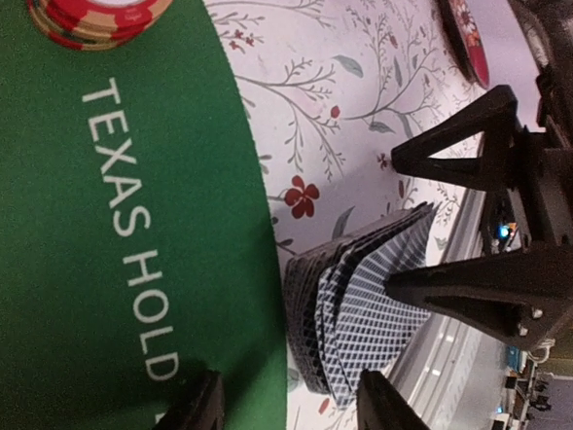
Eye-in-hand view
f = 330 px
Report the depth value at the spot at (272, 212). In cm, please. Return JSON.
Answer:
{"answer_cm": 12.0}
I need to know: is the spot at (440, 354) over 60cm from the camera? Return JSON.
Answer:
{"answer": false}
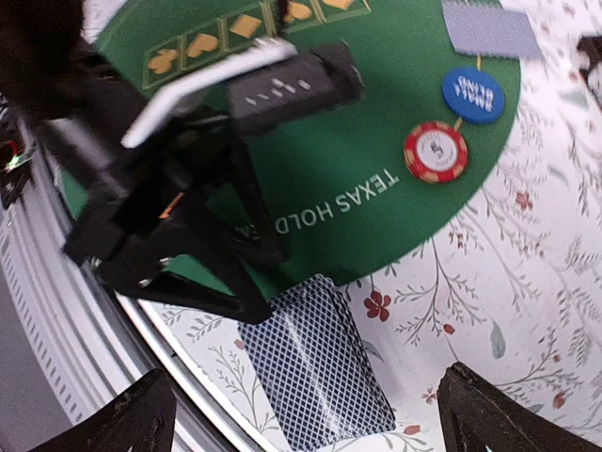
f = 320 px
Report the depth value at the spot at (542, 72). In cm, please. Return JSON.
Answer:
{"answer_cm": 19.2}
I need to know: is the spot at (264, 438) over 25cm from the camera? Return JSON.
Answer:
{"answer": false}
